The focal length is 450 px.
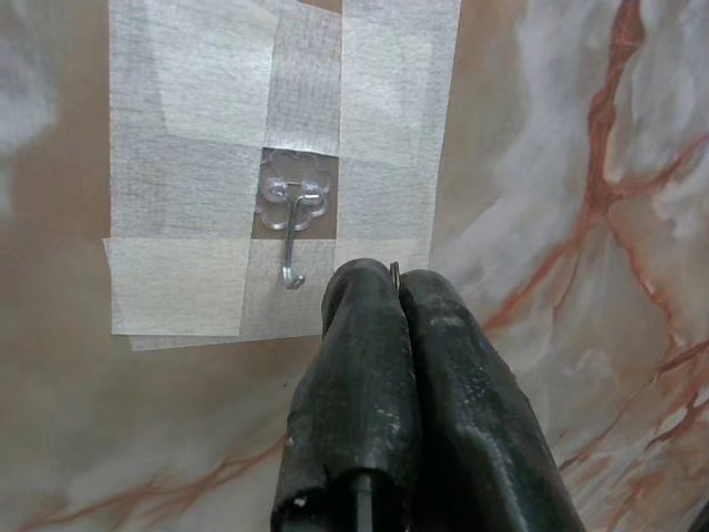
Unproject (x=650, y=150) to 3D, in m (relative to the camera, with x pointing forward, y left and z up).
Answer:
(0.187, -0.125, 0.044)

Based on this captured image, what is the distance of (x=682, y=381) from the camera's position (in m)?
0.30

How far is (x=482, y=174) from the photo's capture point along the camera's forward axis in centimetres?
15.2

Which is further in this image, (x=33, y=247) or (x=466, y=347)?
(x=33, y=247)

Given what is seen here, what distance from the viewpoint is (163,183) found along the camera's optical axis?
11.1cm

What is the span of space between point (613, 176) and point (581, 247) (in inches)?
1.25

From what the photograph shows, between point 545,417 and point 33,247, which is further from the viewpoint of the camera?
point 545,417

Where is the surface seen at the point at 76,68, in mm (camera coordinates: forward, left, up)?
(96, 59, 40)

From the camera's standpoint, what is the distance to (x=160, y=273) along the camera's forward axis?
4.74 inches

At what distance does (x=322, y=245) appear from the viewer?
13.7 centimetres

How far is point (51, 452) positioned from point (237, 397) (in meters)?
0.05

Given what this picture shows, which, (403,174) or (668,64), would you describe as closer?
(403,174)

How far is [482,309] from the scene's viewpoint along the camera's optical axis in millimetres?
182

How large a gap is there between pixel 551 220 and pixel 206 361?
13.8 centimetres

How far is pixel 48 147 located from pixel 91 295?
3.8cm

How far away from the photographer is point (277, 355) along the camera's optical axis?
148mm

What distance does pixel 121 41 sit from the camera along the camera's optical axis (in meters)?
0.10
